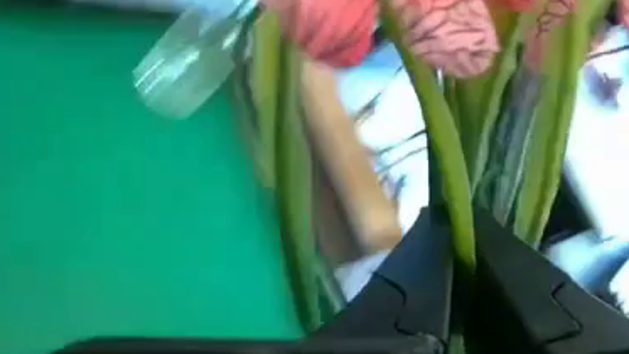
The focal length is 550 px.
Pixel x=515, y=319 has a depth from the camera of 0.063 meters.
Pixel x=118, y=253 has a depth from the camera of 0.396 meters.
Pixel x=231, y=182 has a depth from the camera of 0.479 meters.
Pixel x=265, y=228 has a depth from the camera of 0.480 meters.
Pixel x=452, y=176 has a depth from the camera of 0.092 meters.
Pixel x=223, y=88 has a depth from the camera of 0.519 meters.
